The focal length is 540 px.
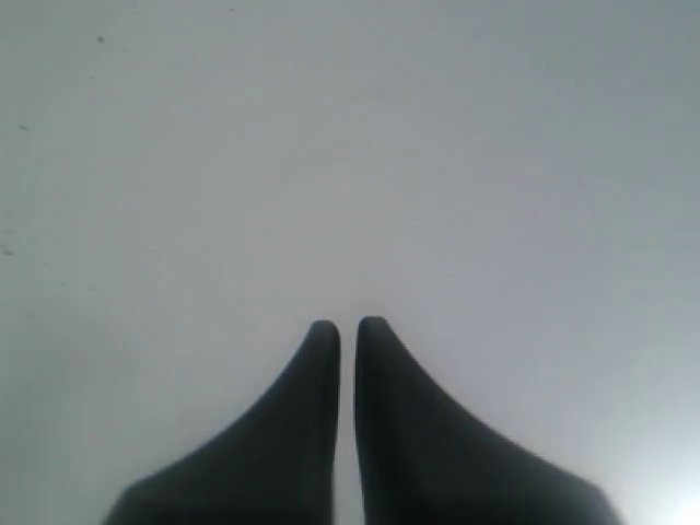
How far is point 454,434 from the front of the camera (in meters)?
0.071

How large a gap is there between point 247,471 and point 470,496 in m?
0.024

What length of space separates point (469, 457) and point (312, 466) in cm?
1.9

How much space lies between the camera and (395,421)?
0.248 feet

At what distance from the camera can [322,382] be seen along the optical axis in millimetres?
89

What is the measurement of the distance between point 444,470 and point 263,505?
0.069 ft

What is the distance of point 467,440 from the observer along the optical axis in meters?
0.070

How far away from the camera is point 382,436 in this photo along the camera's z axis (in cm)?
7.8

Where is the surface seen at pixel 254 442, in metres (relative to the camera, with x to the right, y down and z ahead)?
(-0.012, 0.026, 0.068)

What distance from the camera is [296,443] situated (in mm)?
68

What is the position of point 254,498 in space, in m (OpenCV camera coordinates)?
(-0.009, 0.025, 0.053)

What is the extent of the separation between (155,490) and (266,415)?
0.073 feet

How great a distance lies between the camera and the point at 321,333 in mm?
111

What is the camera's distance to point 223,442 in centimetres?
6.8

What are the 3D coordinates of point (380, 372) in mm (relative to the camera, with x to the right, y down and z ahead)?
(5, 23, 92)

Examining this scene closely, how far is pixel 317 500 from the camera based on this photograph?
0.170ft
